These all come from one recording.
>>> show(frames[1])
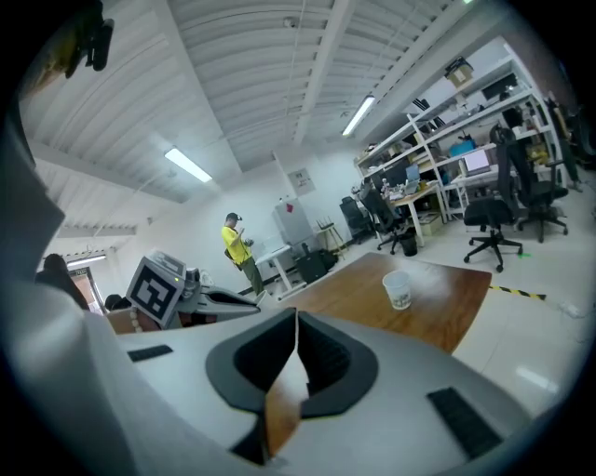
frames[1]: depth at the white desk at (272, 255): 7.1 feet
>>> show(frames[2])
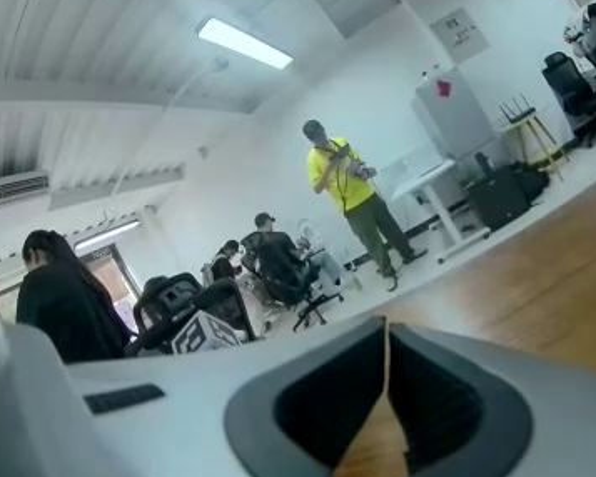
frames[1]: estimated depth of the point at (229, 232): 7.3 feet
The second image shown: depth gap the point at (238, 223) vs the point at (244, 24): 7.5 feet
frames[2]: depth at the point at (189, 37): 6.2 feet
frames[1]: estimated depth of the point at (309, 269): 7.7 feet
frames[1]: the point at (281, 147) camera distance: 10.1 feet
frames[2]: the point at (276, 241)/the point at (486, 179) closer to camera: The point at (486, 179)
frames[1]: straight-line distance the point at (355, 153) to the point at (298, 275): 12.1 feet
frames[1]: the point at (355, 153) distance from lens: 11.6 feet
